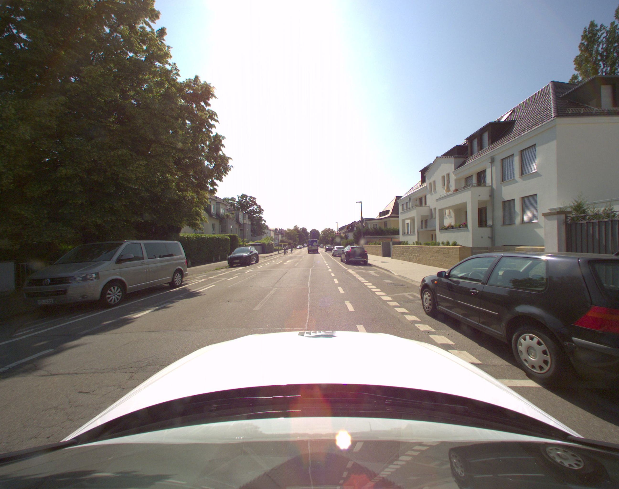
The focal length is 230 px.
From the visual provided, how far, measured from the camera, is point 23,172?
306 inches

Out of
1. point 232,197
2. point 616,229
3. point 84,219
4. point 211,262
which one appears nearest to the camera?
point 616,229

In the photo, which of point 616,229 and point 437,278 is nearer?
point 437,278

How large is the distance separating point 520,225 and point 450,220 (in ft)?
25.7

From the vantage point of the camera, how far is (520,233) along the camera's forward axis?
48.8 ft

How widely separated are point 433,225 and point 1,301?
29.9m

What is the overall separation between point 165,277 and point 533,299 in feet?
33.6

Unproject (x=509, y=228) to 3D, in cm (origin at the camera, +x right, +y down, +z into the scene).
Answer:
(1331, -98, 1573)

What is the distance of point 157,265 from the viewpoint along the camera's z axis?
8381 mm

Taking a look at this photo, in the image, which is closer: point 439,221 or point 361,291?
point 361,291

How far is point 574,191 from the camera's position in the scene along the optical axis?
12.6 meters

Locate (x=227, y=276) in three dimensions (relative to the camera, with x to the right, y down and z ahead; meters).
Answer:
(-4.64, 1.79, 12.47)

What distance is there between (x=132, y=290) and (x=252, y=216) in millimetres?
52132

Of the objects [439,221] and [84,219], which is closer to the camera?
[84,219]

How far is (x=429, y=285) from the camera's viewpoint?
16.6ft

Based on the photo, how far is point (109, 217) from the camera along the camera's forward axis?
31.3 ft

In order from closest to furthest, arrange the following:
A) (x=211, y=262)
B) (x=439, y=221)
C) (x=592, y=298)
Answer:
(x=592, y=298) → (x=439, y=221) → (x=211, y=262)

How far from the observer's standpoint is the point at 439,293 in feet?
15.3

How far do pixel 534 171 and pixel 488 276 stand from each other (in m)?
15.6

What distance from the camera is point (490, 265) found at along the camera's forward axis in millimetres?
3512

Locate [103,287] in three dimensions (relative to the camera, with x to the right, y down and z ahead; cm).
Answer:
(-565, 117, 621)

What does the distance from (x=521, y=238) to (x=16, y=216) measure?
79.9 feet

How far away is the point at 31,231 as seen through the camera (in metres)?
7.92
